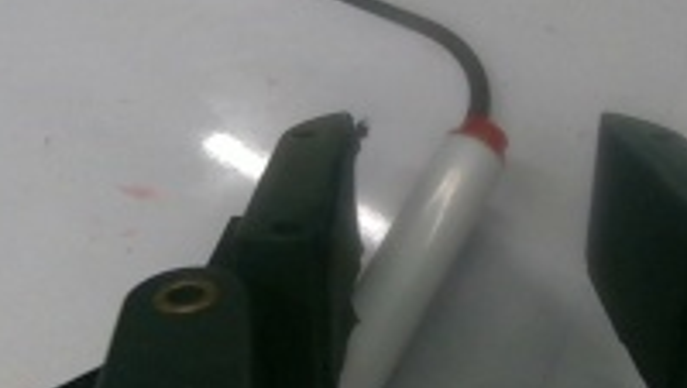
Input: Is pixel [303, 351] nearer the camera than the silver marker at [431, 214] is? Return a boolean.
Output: true
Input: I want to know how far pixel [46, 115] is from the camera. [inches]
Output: 5.5 in
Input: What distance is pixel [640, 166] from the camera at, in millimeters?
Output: 82 mm
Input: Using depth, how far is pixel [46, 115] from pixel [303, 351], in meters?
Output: 0.087 m
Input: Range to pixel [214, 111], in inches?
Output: 5.4 in
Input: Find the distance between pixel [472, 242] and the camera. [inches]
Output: 4.8 in
